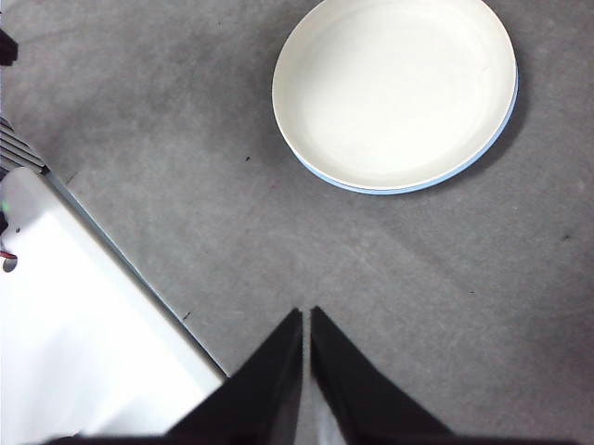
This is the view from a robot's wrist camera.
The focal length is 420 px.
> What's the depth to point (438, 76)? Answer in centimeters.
37.1 cm
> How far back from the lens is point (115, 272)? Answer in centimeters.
40.8 cm
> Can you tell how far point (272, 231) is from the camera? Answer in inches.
14.9 in
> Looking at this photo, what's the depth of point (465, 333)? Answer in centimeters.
30.7 cm
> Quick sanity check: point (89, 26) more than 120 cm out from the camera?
nope
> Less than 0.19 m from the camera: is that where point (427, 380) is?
nope
